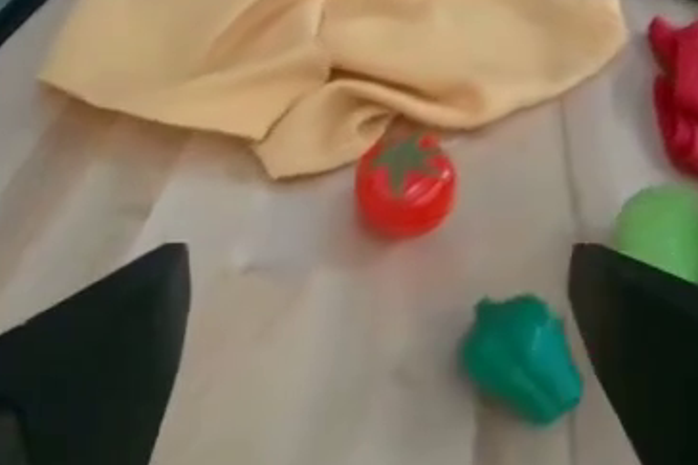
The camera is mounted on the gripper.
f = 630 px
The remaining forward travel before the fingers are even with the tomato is 20.1 cm.
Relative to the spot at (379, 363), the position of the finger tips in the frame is higher.
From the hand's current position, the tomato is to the right.
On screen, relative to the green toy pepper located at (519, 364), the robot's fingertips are higher.
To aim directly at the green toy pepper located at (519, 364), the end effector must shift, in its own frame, down.
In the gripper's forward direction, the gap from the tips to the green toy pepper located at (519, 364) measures 12.1 cm.
